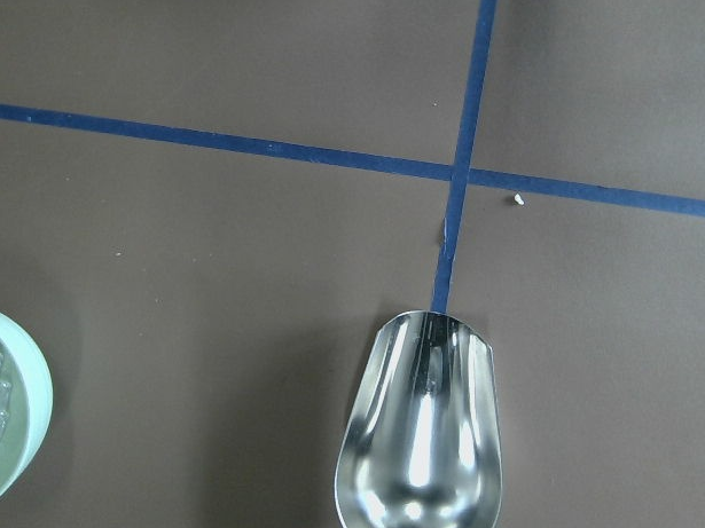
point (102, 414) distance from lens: 36 cm
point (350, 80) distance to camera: 34 cm
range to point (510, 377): 34 cm
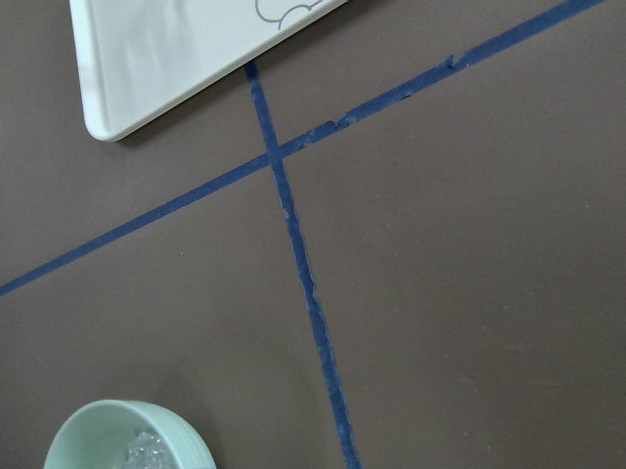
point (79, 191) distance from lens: 42 cm
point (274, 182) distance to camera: 32 cm
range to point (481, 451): 24 cm
